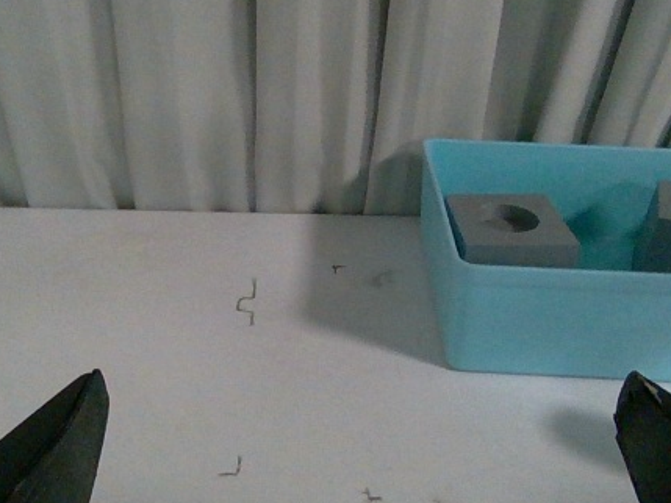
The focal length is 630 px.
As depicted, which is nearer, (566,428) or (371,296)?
(566,428)

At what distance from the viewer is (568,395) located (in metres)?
0.477

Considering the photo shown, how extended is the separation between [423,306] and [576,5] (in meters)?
0.306

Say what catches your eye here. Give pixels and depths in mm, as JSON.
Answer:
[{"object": "desk", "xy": [107, 333], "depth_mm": 512}]

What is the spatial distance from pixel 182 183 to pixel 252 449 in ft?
1.113

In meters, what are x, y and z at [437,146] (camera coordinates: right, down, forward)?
(0.100, -0.105, 0.627)

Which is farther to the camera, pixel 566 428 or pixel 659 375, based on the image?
pixel 659 375

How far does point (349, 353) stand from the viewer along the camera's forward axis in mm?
506

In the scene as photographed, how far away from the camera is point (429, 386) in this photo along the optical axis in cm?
47.7

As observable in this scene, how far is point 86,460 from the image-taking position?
89 millimetres

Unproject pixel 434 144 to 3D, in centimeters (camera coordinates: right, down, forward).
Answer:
(9.7, -10.6, 62.6)

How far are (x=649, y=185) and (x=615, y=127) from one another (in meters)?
0.068

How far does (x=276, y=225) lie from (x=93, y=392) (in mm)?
581

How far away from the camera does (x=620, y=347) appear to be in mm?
469

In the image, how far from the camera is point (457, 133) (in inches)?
25.04

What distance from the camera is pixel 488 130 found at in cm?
64.9

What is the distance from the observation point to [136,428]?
42.7 centimetres

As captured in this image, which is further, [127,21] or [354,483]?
[127,21]
